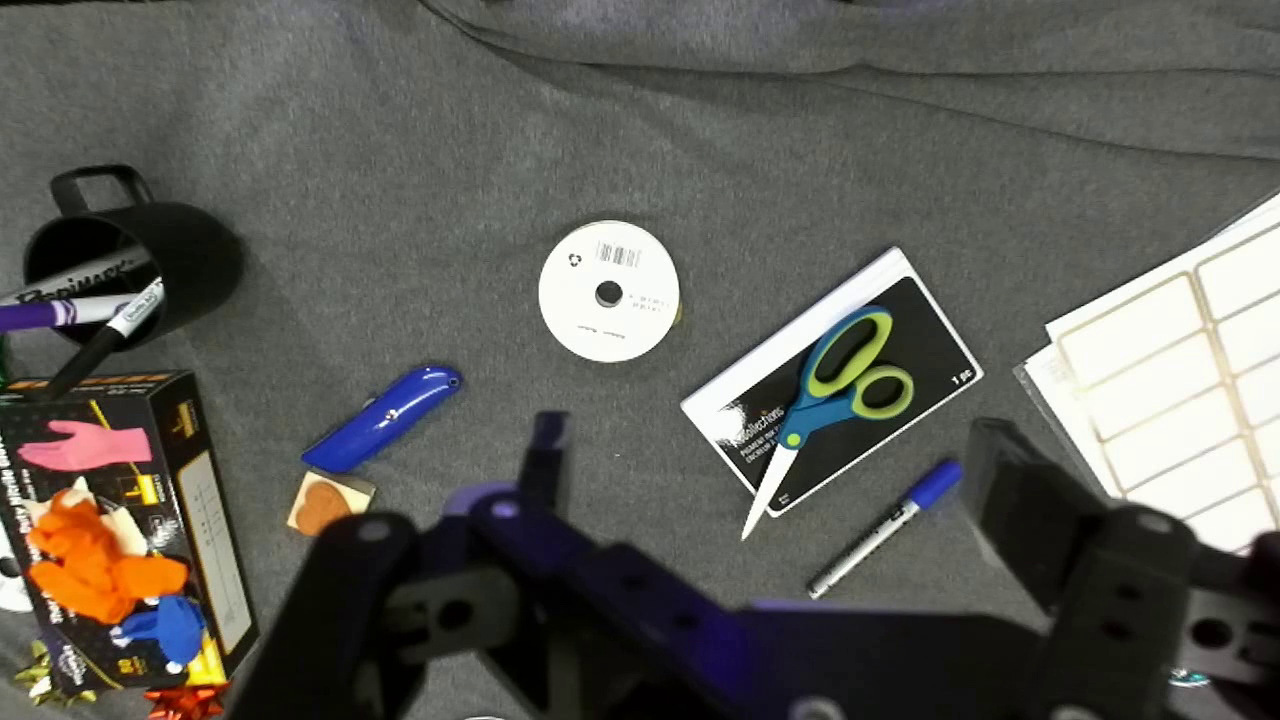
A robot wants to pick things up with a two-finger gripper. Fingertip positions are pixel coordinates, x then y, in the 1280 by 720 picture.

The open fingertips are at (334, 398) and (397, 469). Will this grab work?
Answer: Yes

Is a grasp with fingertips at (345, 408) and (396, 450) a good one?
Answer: Yes

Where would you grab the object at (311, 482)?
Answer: [[341, 407], [390, 459]]

